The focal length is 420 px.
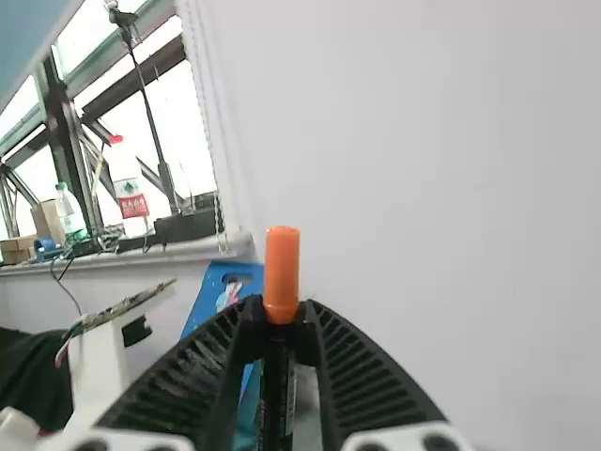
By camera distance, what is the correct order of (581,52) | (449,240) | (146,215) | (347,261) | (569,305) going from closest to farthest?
(581,52) → (569,305) → (449,240) → (347,261) → (146,215)

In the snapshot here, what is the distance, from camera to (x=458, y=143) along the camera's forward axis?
44.7 centimetres

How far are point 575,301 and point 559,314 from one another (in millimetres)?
20

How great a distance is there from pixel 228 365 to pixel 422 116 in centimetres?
42.7

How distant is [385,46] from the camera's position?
486 mm

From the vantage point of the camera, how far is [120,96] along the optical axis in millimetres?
1328

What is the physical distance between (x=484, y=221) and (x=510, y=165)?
62mm

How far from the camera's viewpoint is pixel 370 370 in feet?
0.305

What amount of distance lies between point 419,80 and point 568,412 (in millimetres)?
374

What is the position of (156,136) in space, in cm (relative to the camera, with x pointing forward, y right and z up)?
(100.2, -36.2, 21.1)

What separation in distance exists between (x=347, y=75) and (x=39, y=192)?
2011 millimetres

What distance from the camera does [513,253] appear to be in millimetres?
431

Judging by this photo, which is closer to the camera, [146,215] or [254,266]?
[254,266]

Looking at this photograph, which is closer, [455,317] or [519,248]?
[519,248]

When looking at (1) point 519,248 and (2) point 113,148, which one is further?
(2) point 113,148

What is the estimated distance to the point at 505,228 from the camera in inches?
16.98

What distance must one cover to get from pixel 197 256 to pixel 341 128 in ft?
1.193

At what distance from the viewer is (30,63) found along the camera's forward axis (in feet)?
4.122

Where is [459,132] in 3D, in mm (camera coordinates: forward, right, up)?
(445, 157, 99)

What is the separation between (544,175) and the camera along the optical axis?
40.1 cm

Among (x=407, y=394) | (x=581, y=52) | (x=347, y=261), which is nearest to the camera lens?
(x=407, y=394)

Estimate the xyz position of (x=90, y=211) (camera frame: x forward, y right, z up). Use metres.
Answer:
(1.351, -0.696, 0.045)

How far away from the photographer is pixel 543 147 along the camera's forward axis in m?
0.398
